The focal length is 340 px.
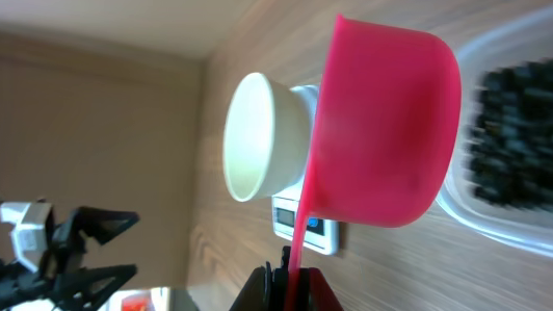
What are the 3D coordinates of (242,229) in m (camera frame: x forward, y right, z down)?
(0.716, -0.071, 0.156)

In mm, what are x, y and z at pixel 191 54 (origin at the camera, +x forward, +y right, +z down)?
(1126, -279, -333)

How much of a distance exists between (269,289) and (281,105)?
31.6 centimetres

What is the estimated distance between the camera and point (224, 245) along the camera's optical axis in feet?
2.704

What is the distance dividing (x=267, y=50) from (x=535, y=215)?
1.831 ft

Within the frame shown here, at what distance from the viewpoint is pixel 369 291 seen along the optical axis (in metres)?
0.360

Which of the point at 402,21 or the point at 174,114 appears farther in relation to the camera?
the point at 174,114

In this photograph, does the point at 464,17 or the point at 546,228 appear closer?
the point at 546,228

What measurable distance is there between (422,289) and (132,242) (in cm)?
101.1

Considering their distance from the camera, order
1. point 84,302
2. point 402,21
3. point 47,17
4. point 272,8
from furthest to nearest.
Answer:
point 47,17
point 272,8
point 84,302
point 402,21

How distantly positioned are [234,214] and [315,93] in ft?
1.394

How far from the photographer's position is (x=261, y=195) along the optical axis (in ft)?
1.341

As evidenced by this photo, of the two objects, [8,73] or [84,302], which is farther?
[8,73]

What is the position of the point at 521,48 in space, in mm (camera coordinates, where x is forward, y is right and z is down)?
(191, 143, -63)

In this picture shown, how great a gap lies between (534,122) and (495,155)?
2.9 cm

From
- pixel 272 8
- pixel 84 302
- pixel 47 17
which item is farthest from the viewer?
pixel 47 17

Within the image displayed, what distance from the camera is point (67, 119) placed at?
1.026m

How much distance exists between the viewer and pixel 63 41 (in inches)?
40.84

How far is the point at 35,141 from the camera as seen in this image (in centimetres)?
99.1

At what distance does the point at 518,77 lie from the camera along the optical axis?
201mm

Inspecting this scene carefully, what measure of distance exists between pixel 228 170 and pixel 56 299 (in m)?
0.255

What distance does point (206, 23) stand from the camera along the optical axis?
0.892m

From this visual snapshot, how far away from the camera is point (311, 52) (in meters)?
0.518
